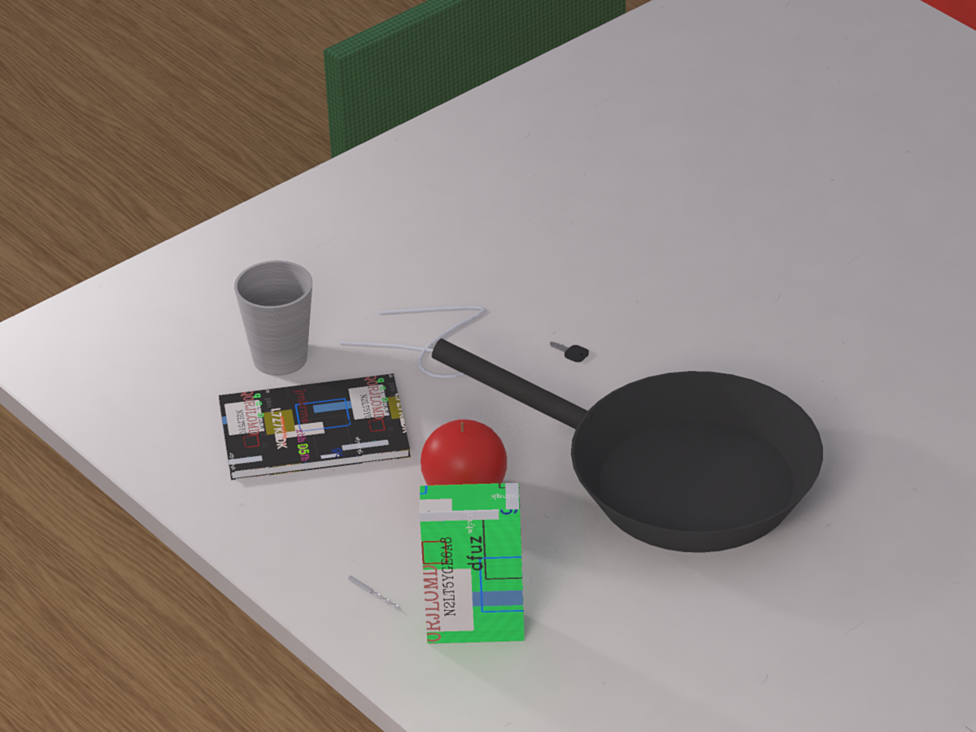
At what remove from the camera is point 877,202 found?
11.546 feet

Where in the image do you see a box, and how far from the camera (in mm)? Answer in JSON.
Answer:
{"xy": [472, 563], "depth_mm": 2949}

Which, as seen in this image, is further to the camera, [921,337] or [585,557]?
[921,337]

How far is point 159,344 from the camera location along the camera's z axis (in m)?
3.369

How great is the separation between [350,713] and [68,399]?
1059mm

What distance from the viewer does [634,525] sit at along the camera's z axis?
3074mm

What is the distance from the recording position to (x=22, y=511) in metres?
4.576

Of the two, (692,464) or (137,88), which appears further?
(137,88)

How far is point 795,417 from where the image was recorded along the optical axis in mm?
3187

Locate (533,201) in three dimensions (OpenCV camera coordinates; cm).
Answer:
(4.9, -17.7, 354.2)

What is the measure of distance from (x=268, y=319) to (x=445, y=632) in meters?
0.429

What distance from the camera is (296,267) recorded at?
3.308 m

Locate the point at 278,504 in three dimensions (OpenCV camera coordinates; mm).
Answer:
(-201, 133, 3169)

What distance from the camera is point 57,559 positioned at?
14.756 feet

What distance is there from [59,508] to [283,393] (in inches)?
53.68

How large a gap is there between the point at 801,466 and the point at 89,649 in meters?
1.479

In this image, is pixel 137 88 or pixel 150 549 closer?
pixel 150 549

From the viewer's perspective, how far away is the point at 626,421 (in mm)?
3221
